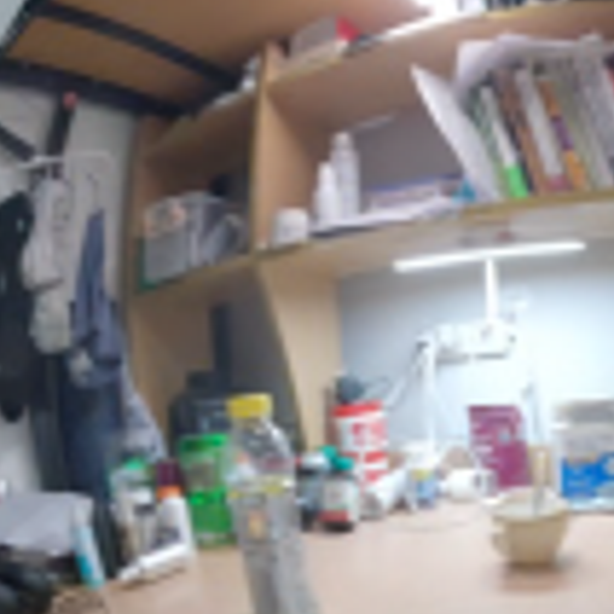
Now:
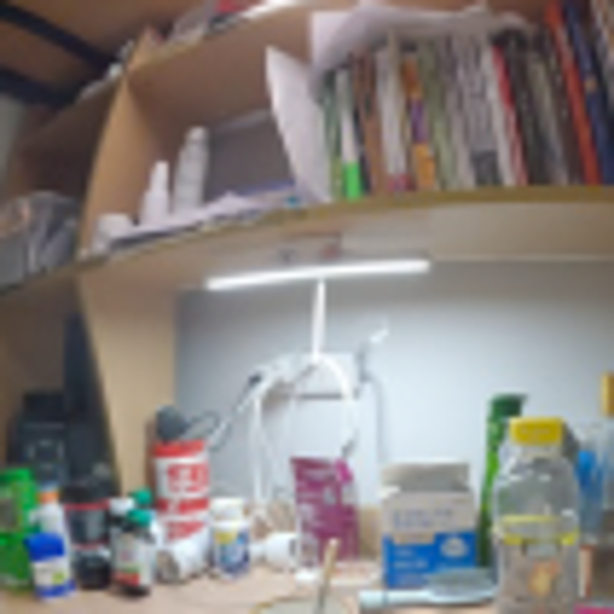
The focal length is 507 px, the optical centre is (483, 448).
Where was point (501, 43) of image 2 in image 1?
[613, 64]
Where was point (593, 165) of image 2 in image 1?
out of view
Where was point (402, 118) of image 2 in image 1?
[550, 130]
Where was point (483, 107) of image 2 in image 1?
[610, 119]
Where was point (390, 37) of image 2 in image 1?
[527, 62]
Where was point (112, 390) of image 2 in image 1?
[297, 362]
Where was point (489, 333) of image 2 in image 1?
out of view
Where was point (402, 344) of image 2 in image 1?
[543, 309]
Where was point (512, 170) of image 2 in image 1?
out of view
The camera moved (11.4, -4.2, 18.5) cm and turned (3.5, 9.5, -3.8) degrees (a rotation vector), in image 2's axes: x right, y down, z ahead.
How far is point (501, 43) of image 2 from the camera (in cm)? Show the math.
In image 1: (613, 64)
Lens distortion: too large to triangulate
Depth by eye ≈ 48.4 cm
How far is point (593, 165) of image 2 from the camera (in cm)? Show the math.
In image 1: out of view, so can't triangulate
Depth by eye ≈ 47.9 cm
